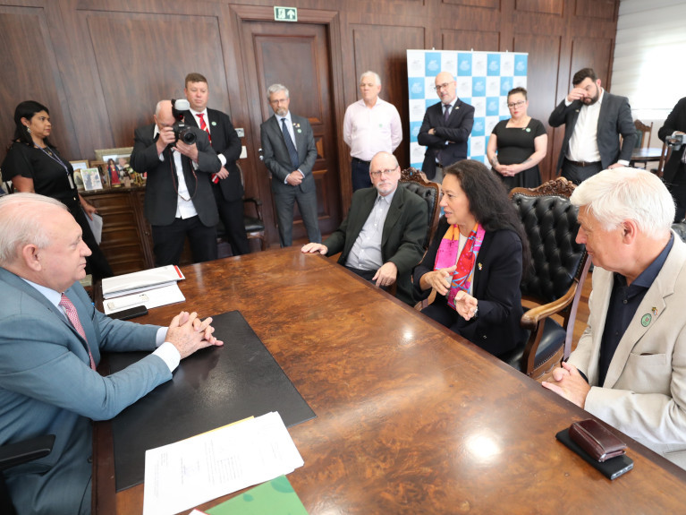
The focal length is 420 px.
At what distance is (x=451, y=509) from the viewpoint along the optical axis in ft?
2.21

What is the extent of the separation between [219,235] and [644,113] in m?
6.99

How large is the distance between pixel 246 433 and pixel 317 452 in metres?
0.16

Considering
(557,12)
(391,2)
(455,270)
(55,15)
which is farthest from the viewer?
(557,12)

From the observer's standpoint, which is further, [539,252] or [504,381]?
[539,252]

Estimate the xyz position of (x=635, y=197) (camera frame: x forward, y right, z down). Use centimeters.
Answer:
(98, 71, -14)

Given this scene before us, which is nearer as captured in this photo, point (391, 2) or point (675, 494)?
point (675, 494)

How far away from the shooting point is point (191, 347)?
1194 millimetres

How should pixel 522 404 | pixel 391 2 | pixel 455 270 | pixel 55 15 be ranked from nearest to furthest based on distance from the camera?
1. pixel 522 404
2. pixel 455 270
3. pixel 55 15
4. pixel 391 2

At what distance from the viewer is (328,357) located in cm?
113

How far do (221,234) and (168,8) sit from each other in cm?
211

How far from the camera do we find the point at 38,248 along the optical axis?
3.40 feet

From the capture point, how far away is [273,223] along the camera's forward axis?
15.5 ft

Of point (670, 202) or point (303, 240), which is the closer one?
point (670, 202)

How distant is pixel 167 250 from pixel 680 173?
3789mm

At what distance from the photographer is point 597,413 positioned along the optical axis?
989mm

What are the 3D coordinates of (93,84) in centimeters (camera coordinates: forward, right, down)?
(371, -218, -151)

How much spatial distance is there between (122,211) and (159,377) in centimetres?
303

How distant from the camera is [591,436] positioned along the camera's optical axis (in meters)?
0.74

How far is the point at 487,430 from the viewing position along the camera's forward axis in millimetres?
833

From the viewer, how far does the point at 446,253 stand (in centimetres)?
191

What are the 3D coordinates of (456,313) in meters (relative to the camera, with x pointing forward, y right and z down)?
(1.88, 0.52, 0.26)

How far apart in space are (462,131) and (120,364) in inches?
131
